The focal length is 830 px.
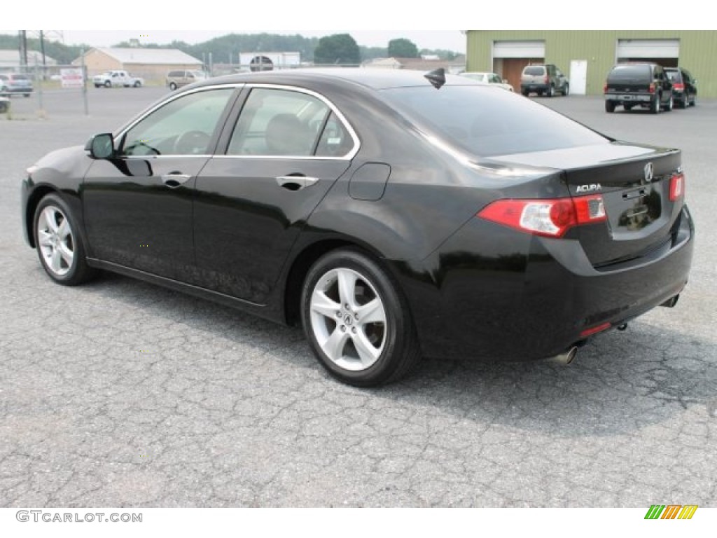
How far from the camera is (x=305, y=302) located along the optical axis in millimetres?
4387

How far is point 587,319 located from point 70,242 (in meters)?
3.94

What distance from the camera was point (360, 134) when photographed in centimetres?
423

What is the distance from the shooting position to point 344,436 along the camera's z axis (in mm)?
3701

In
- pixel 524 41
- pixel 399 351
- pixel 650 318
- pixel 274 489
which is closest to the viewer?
pixel 274 489

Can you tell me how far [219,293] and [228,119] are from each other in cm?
103

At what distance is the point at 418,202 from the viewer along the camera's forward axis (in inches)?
152

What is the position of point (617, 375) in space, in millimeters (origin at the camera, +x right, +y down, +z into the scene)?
(1374, 562, 4398)

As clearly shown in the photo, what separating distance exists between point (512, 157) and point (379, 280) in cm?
88

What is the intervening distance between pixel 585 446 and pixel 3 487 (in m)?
2.40

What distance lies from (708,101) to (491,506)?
44425mm

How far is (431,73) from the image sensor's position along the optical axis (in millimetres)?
4887

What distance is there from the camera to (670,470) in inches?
133

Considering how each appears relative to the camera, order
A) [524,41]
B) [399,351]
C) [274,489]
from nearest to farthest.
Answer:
[274,489] < [399,351] < [524,41]

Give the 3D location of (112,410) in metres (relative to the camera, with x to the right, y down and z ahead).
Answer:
(-1.18, 0.68, 3.98)

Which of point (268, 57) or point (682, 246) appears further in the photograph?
point (268, 57)

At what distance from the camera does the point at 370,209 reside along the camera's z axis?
158 inches

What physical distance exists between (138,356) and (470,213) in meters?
2.15

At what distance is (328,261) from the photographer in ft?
13.8

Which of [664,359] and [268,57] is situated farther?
[268,57]

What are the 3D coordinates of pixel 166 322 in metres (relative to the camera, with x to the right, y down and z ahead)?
(-1.23, 0.34, 5.32)

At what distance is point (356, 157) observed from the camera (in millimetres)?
4180

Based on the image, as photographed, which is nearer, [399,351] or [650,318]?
[399,351]
